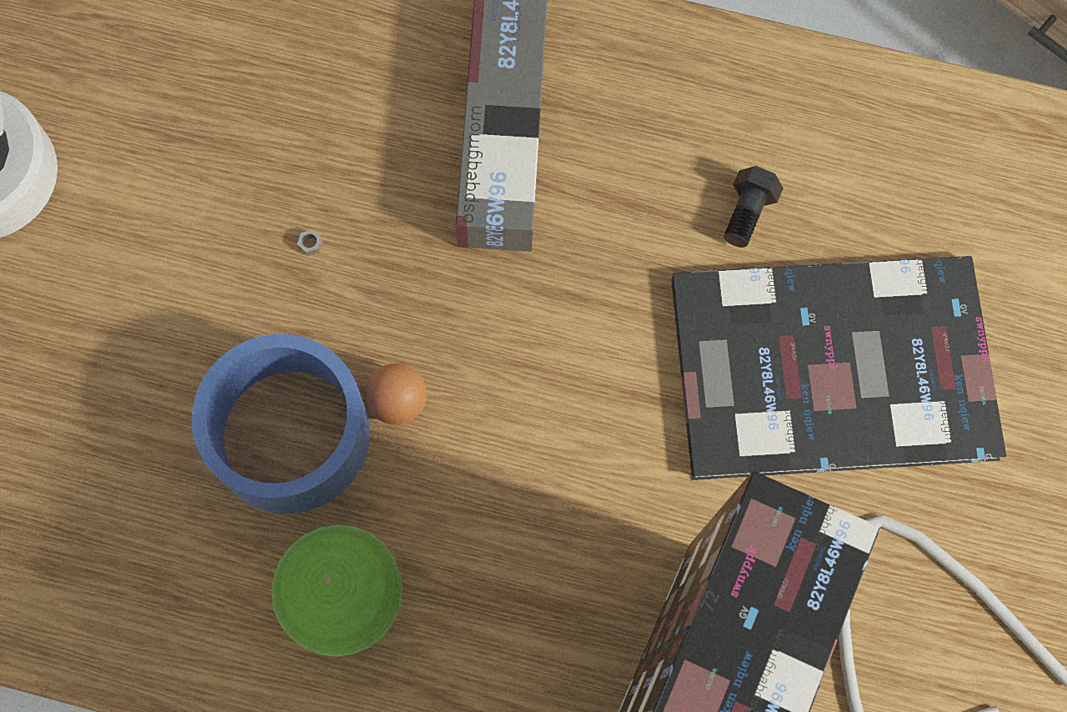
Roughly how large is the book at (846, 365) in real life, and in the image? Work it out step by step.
True size ≈ 18.1 cm
Opposite edges: (681, 376), (989, 357)
Size in the image = √((989 − 681)² + (376 − 357)²) = 309 px
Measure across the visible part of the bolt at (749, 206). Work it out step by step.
True size ≈ 4.9 cm
Opposite edges: (733, 245), (765, 169)
Size in the image = √((765 − 733)² + (245 − 169)²) = 82 px
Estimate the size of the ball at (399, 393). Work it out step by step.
True size ≈ 3.4 cm
Opposite edges: (364, 393), (426, 393)
Size in the image = 426 − 364 = 62 px
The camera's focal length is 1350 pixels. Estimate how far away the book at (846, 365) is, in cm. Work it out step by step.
Depth = focal length × true size ÷ size in the image = 1350 × 18.1 ÷ 309 = 79.1 cm
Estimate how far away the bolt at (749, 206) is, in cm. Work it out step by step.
Depth = focal length × true size ÷ size in the image = 1350 × 4.9 ÷ 82 = 80.7 cm
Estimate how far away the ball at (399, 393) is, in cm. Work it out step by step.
Depth = focal length × true size ÷ size in the image = 1350 × 3.4 ÷ 62 = 74.0 cm
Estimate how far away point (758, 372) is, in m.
0.783
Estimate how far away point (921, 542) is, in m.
0.762
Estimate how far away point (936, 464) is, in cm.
78.1
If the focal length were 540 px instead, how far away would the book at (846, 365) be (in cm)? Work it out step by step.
Depth = focal length × true size ÷ size in the image = 540 × 18.1 ÷ 309 = 31.6 cm
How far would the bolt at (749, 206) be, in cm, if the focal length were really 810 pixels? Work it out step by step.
Depth = focal length × true size ÷ size in the image = 810 × 4.9 ÷ 82 = 48.4 cm
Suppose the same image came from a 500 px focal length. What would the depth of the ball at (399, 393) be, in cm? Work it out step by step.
Depth = focal length × true size ÷ size in the image = 500 × 3.4 ÷ 62 = 27.4 cm
